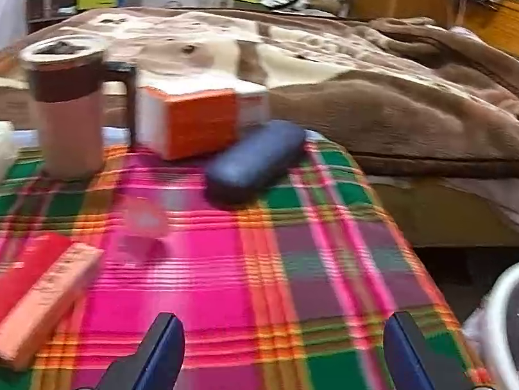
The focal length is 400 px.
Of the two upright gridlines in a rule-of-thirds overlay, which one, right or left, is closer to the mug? left
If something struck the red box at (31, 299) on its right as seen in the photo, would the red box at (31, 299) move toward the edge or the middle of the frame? the edge
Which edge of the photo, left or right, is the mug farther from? right
